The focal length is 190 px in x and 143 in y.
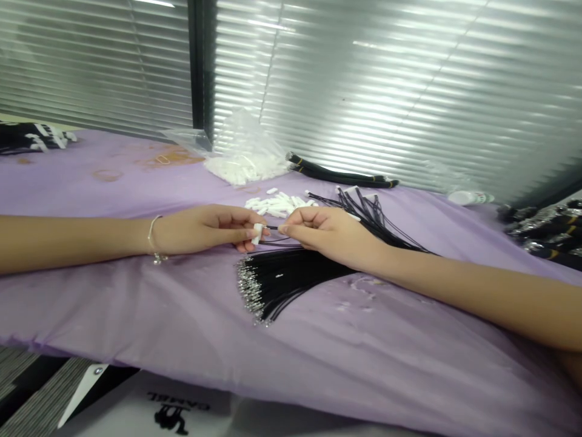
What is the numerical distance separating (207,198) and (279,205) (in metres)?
0.123

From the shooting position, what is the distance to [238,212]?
197mm

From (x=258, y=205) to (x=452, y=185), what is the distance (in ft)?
1.941

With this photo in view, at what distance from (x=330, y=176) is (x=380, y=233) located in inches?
10.89

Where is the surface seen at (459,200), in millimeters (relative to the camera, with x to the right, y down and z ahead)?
(439, -64, 571)

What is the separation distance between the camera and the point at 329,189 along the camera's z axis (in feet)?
1.584

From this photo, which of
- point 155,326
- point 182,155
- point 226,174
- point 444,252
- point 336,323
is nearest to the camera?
point 155,326

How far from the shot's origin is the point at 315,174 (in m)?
0.538

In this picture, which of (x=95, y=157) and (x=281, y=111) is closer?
(x=95, y=157)

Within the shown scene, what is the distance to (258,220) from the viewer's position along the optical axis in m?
0.210

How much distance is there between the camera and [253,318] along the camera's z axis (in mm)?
154

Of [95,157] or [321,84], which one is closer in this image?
[95,157]

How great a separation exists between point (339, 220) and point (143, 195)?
28.7 cm

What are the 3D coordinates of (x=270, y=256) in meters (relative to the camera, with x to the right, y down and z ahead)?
(-0.024, 0.059, 0.225)

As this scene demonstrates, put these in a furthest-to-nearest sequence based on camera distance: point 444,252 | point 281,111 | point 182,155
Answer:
1. point 281,111
2. point 182,155
3. point 444,252

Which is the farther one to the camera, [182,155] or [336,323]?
[182,155]

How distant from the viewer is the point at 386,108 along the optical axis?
1.708 feet

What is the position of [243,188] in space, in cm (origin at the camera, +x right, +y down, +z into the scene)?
(-9.6, -7.9, 37.2)

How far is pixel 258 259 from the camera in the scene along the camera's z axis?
0.699 ft

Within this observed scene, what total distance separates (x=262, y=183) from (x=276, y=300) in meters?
0.326

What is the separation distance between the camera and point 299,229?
0.191m

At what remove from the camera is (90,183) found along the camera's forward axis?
257 mm

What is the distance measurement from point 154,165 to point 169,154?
11.9 cm
